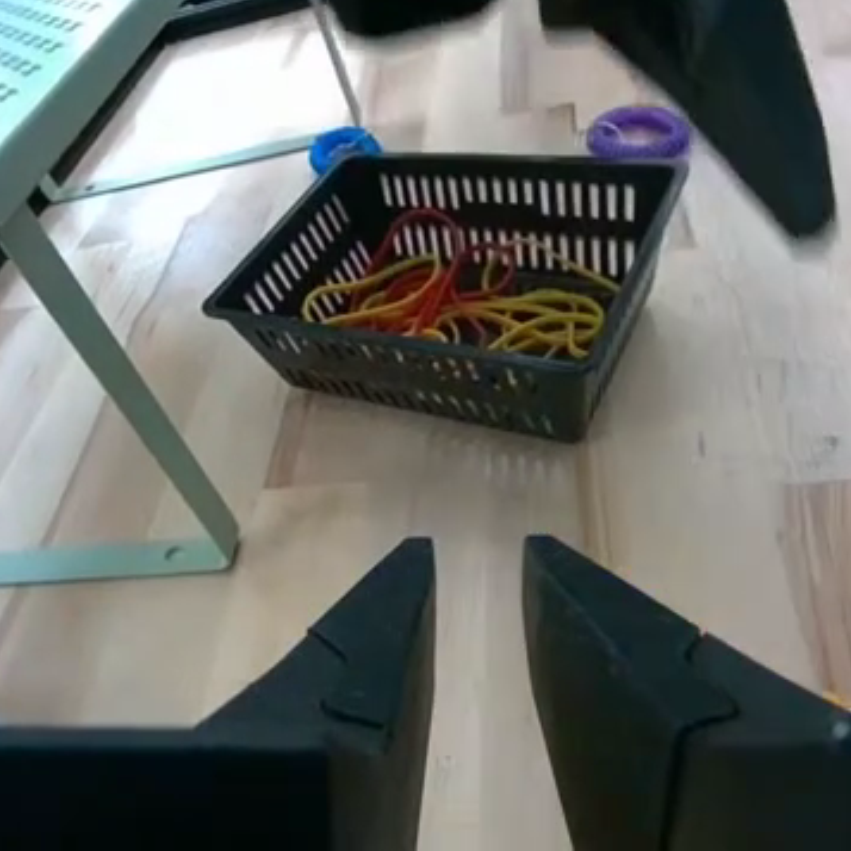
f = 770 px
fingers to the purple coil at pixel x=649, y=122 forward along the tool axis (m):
0.33
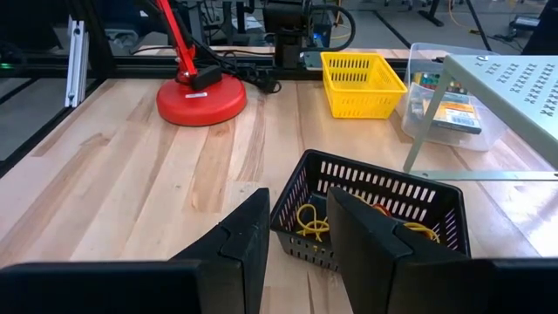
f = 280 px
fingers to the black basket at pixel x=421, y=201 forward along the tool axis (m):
0.15
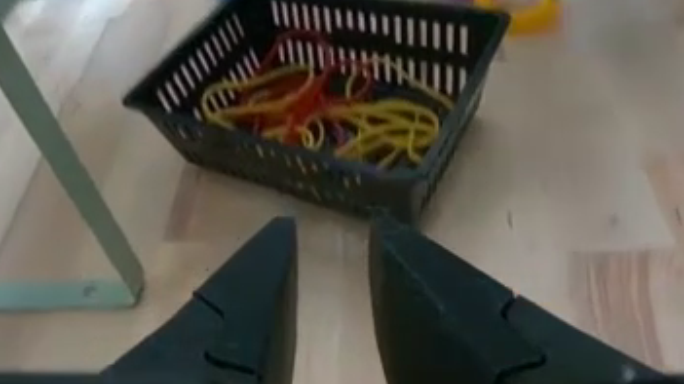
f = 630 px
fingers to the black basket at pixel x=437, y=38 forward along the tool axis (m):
0.21
